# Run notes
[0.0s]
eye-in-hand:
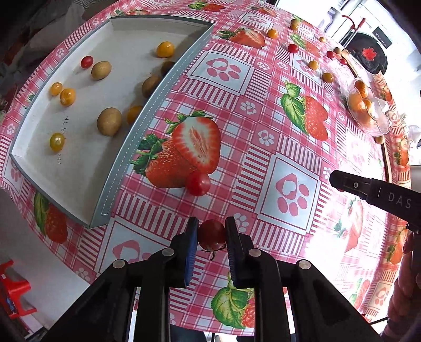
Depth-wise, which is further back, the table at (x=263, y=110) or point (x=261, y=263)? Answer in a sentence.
It's the table at (x=263, y=110).
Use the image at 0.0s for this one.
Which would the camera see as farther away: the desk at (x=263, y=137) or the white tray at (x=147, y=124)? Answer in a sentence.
I think the desk.
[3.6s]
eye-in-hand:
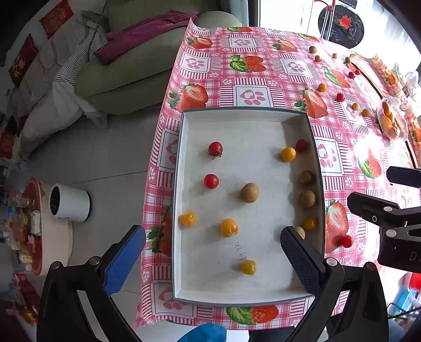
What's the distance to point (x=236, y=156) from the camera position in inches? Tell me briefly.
Around 9.9 in.
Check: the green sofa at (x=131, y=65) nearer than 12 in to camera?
no
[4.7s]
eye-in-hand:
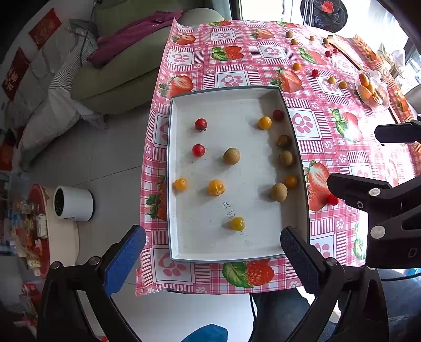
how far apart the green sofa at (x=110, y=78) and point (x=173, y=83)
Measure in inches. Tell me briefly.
25.7 in or so.
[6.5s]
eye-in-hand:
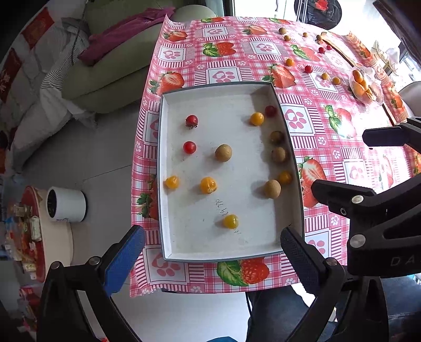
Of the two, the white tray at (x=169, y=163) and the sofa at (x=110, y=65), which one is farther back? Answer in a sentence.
It's the sofa.
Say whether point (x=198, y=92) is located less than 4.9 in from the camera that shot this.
no
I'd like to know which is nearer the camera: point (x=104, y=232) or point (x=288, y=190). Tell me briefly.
Point (x=288, y=190), it seems.
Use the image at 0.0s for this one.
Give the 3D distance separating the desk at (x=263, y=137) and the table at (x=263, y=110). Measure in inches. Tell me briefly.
Approximately 1.4 in.
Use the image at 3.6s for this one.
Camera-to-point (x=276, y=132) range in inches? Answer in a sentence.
I'd estimate 10.0 in.
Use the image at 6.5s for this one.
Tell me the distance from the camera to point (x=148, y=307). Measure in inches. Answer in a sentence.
I'd estimate 28.7 in.
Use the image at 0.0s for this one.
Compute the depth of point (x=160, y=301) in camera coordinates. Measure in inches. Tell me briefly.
1.7 in or so.
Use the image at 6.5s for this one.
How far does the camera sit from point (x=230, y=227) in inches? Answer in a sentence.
Point (x=230, y=227) sits about 8.9 in away.
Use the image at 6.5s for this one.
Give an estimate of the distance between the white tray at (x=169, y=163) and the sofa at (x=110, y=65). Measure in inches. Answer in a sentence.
That's roughly 30.7 in.
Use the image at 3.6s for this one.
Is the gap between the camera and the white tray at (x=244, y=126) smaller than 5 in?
no
